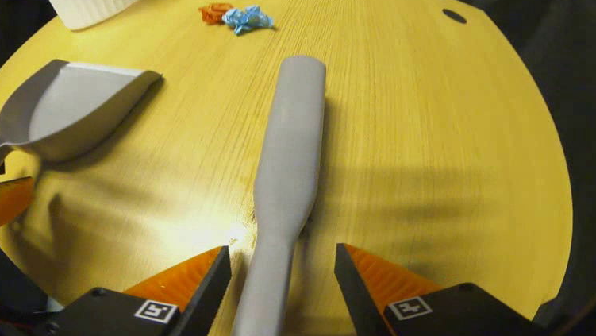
From where this photo was taken, how far away is the spot at (408, 222)?

188 mm

Quick one: depth of the point @ (408, 110)?

235 mm

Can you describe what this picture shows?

A gripper with two orange and black fingers is over a table holding a long grey object, a grey dustpan, and small orange and blue crumpled items.

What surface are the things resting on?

A light wooden table

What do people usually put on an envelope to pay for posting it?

A postage stamp

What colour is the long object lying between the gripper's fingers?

The long object is grey.

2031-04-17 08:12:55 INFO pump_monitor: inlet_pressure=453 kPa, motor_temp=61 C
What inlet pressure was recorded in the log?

453 kPa

